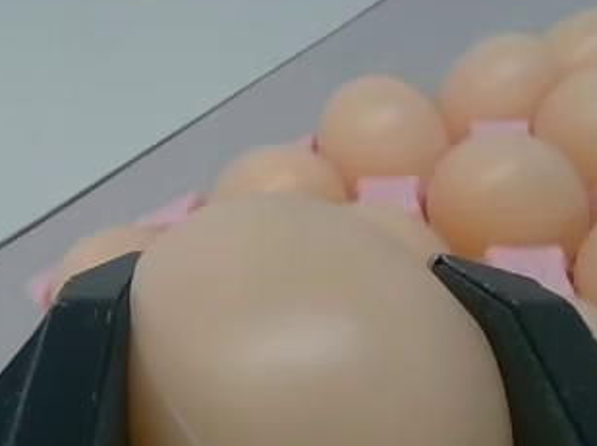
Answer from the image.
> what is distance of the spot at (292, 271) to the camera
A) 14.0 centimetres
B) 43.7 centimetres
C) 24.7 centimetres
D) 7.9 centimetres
D) 7.9 centimetres
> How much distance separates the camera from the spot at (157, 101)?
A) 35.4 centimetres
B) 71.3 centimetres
A) 35.4 centimetres
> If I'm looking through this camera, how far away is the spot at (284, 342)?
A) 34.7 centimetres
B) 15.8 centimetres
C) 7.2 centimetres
C) 7.2 centimetres
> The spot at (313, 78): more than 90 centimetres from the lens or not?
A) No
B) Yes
A) No
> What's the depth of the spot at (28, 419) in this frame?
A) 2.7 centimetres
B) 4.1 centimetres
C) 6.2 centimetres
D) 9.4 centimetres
C) 6.2 centimetres
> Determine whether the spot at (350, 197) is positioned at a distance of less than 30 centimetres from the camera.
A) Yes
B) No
A) Yes
